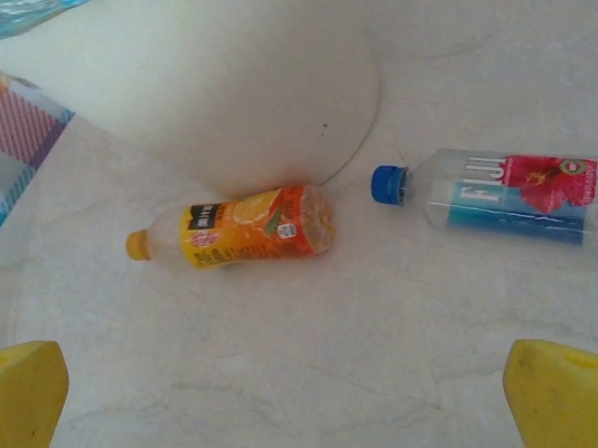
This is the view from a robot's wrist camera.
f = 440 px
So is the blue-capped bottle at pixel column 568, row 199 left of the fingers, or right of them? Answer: right
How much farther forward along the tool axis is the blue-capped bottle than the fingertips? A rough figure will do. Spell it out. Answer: seventeen centimetres
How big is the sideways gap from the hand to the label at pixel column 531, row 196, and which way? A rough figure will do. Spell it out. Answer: right: sixteen centimetres
